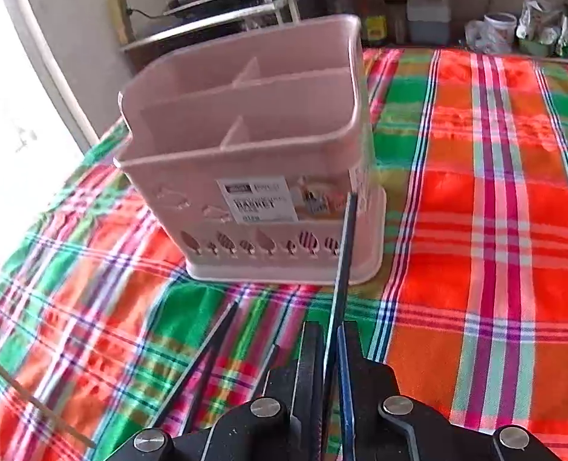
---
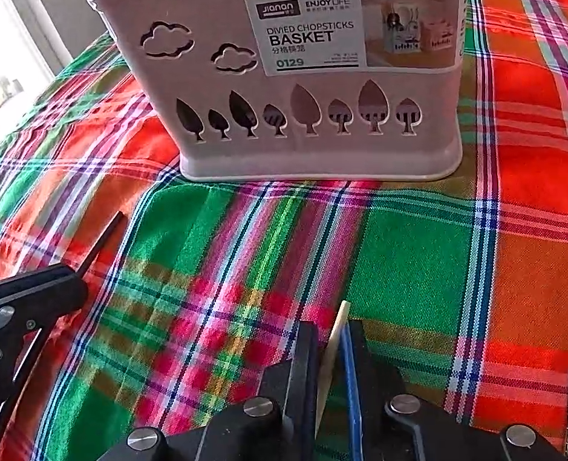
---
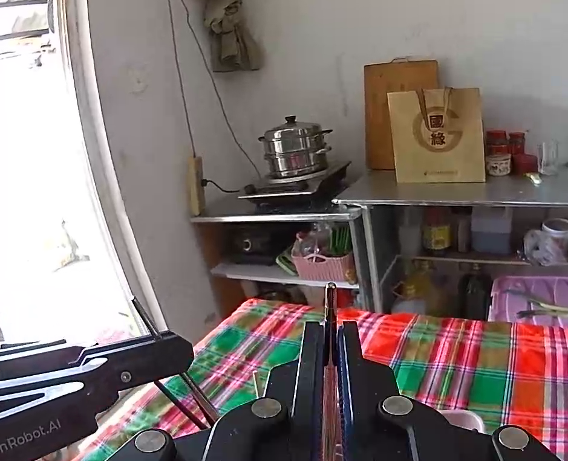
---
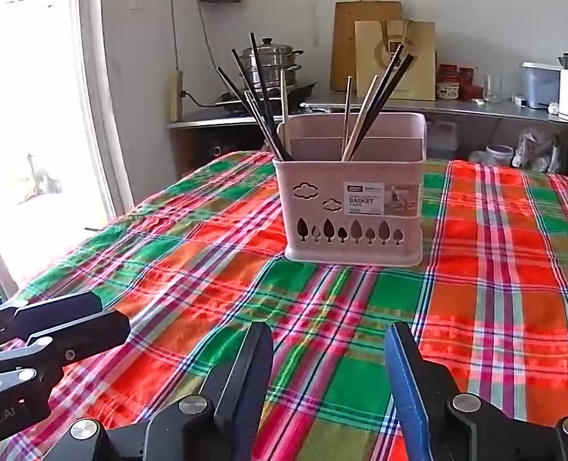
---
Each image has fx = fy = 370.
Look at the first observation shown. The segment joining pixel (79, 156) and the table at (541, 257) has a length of 62.2 inches.
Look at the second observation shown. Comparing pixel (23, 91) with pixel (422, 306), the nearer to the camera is pixel (422, 306).
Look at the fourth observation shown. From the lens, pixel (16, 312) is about 6.2 inches away.
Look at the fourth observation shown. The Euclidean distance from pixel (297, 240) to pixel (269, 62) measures 50.3 inches.
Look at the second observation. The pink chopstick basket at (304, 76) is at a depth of 5.2 inches.
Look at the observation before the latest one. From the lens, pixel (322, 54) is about 58.7 inches away.
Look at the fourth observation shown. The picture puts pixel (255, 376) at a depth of 3.8 inches.
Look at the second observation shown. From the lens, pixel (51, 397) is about 5.5 inches away.
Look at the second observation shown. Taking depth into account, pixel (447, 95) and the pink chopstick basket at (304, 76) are 2.2 inches apart.
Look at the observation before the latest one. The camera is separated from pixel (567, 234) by 42.6 inches.
